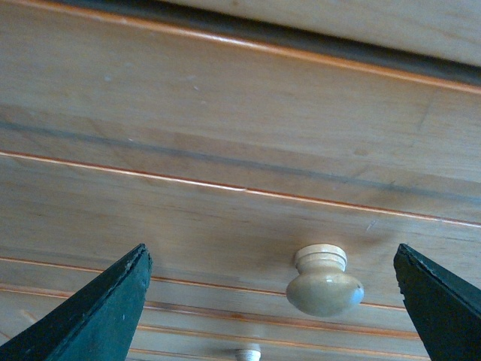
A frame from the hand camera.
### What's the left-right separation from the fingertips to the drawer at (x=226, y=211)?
1.2 cm left

